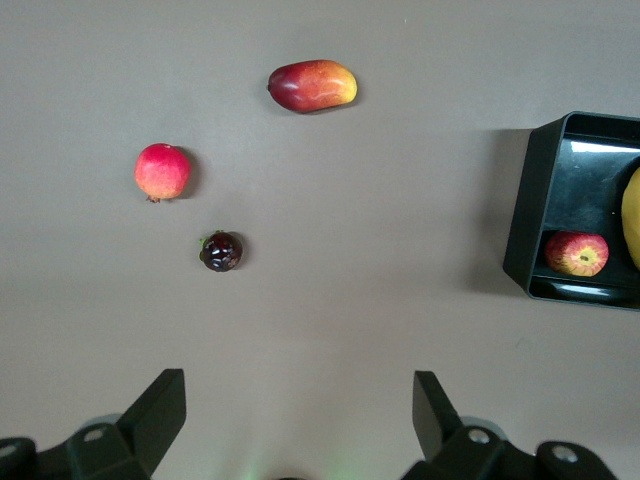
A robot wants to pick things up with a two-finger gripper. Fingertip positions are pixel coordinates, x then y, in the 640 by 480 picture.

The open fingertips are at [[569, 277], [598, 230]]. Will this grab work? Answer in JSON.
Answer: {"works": true}

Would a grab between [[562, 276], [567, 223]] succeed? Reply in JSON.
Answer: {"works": true}

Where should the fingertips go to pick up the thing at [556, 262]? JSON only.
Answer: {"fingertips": [[561, 276], [581, 225]]}

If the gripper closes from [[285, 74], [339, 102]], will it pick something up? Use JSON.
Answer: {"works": false, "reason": "too_narrow"}

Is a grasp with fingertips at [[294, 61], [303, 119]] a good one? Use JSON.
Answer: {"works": true}

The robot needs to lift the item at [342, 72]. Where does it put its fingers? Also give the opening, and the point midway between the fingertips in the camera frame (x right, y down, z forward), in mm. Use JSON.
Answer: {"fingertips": [[308, 56], [316, 118]], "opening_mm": 84, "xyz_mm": [-15, -221, 547]}

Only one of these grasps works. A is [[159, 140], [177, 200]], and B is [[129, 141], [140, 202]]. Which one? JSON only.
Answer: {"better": "A", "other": "slips"}

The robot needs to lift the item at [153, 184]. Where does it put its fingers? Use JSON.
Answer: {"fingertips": [[161, 139], [168, 202]]}

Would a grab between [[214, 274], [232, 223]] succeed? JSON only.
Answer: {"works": true}

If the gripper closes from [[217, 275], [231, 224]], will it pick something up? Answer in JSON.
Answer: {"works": true}

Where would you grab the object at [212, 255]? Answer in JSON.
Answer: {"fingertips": [[208, 229], [239, 270]]}

